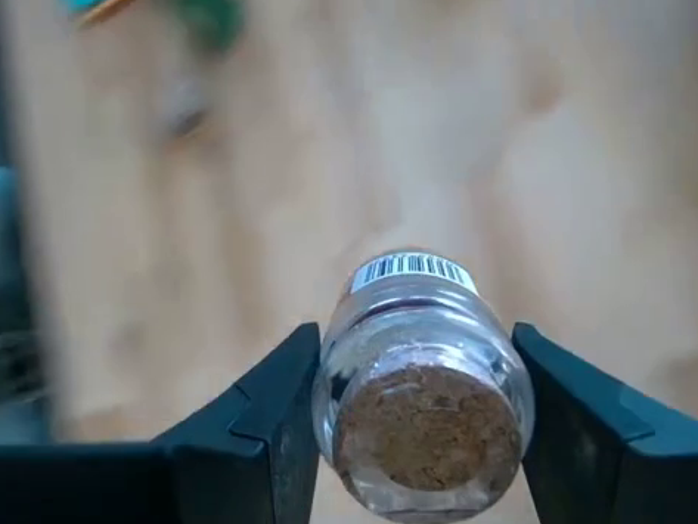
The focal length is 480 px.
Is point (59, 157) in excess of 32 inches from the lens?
No

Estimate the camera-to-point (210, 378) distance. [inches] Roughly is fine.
13

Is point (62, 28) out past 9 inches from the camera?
Yes

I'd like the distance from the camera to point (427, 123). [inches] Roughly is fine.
13

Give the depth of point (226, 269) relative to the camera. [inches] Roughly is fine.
14

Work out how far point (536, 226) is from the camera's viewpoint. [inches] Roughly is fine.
12

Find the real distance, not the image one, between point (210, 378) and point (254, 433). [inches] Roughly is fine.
12

